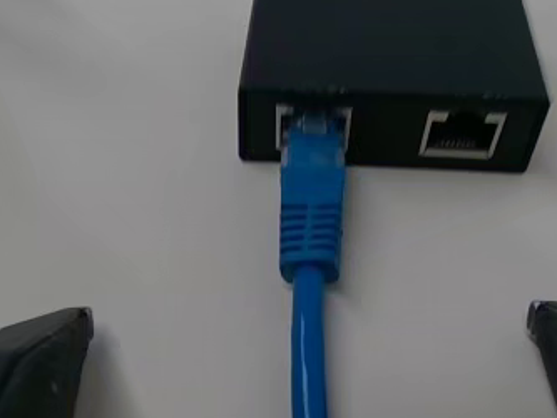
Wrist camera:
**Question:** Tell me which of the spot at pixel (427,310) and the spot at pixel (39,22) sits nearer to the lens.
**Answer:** the spot at pixel (427,310)

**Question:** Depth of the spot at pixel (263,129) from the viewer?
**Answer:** 4.8 inches

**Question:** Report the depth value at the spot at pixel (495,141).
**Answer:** 4.8 inches

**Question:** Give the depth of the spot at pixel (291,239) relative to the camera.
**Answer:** 4.1 inches

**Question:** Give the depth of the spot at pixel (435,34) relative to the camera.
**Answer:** 5.0 inches

